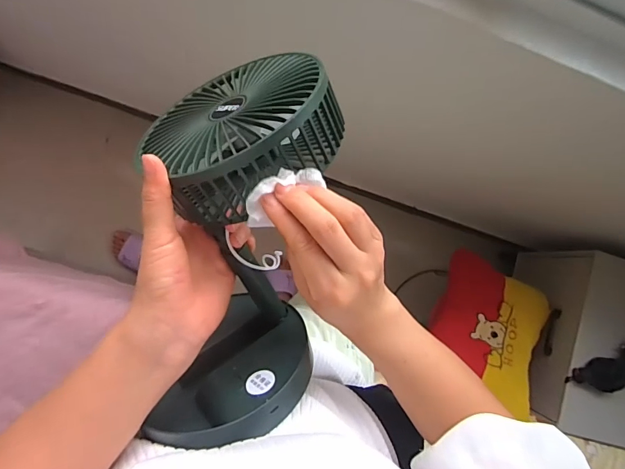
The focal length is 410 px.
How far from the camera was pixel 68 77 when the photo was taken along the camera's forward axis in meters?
1.24

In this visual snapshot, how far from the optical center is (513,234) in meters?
1.37

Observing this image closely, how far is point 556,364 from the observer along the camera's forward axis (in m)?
1.02

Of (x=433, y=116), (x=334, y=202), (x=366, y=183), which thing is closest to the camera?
(x=334, y=202)

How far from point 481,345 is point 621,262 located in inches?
21.54

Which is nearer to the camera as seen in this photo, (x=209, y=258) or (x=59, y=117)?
(x=209, y=258)

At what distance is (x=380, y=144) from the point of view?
52.55 inches

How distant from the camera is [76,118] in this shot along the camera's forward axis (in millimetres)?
1330

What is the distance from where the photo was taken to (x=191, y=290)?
299 mm

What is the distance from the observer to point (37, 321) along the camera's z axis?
2.688 ft

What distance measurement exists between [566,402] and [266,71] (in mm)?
1103

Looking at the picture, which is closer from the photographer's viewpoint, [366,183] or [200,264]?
[200,264]

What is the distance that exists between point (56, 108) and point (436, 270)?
130.9 cm

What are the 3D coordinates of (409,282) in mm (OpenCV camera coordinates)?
(346, 171, 1441)

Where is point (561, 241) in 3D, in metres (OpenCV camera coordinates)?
(0.801, 0.022, 1.275)

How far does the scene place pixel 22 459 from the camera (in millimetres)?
290

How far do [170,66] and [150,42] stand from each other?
0.09 m

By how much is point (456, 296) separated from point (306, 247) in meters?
0.90

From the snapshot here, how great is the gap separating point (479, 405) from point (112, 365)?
31.0 centimetres

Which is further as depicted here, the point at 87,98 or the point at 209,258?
the point at 87,98

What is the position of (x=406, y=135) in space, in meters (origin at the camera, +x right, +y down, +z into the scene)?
(0.298, -0.312, 1.283)

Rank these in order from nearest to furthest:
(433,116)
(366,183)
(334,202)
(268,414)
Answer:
1. (334,202)
2. (268,414)
3. (433,116)
4. (366,183)

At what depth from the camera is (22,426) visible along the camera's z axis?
30.2 centimetres
